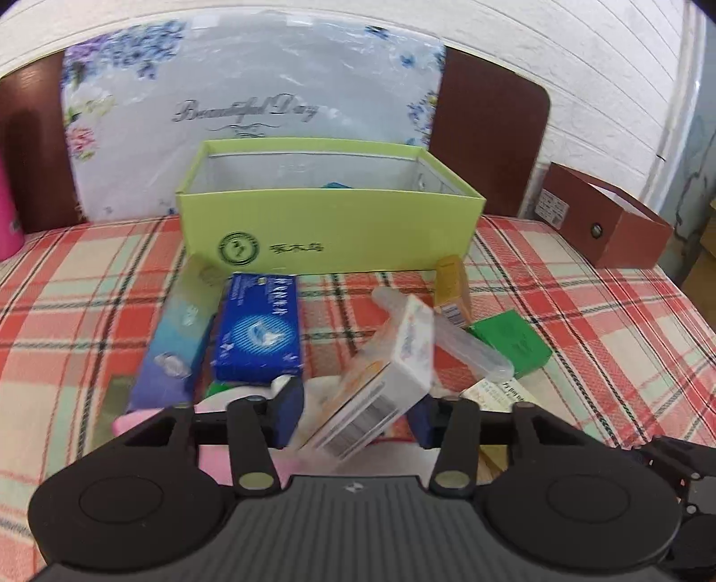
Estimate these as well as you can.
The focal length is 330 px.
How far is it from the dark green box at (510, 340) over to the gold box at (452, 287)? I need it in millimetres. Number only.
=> 71
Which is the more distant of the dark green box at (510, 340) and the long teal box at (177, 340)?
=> dark green box
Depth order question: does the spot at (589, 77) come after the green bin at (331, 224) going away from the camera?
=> Yep.
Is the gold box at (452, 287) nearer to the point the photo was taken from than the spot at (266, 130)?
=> Yep.
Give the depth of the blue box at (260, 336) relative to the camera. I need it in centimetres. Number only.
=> 21.2
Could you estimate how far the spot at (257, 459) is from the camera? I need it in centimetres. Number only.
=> 6.8
